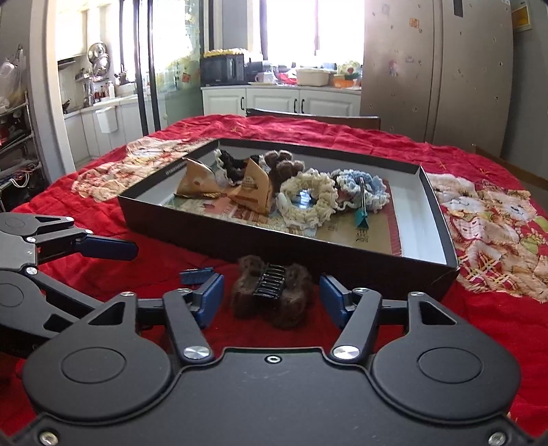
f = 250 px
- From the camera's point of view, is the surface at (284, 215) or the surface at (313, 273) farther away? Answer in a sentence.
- Of the pair the surface at (313, 273) and the surface at (284, 215), the one farther out is the surface at (284, 215).
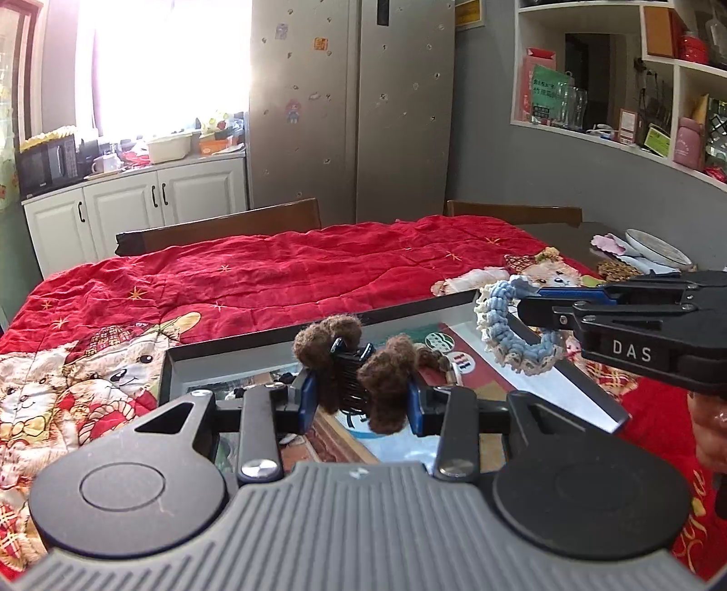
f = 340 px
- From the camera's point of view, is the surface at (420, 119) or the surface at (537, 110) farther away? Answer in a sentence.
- Of the pair the surface at (537, 110) and the surface at (420, 119), the one farther out is the surface at (420, 119).
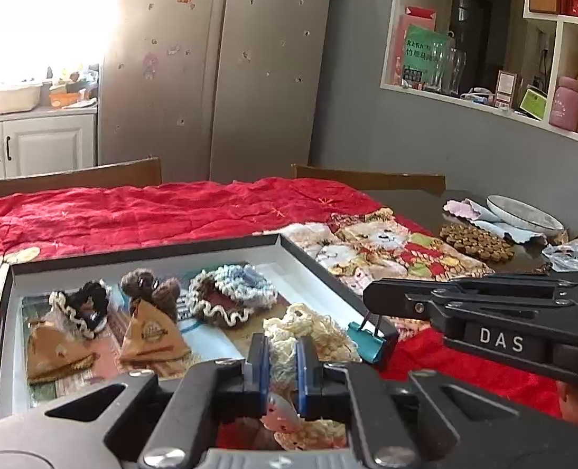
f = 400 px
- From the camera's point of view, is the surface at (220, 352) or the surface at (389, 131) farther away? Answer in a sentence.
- Of the pair the surface at (389, 131) and the surface at (220, 352), the one farther out is the surface at (389, 131).
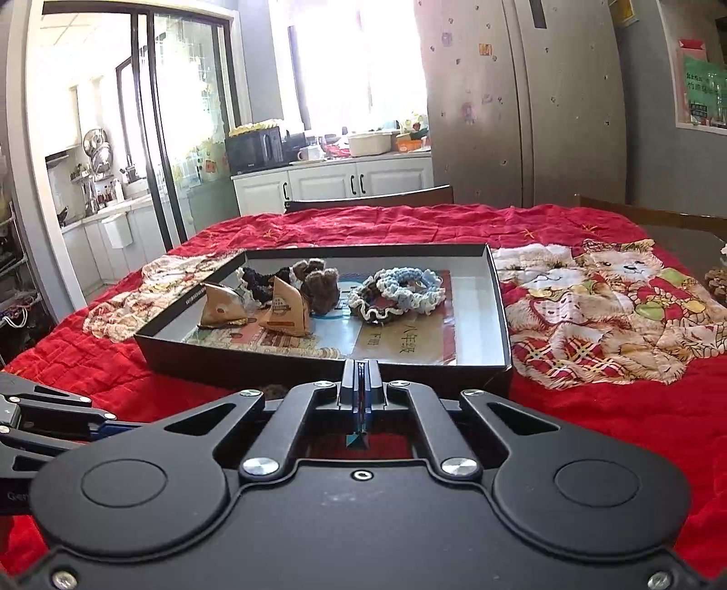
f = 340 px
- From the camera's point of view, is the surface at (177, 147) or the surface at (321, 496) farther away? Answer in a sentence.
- Of the pair the surface at (321, 496) and the surface at (177, 147), the one farther out is the surface at (177, 147).
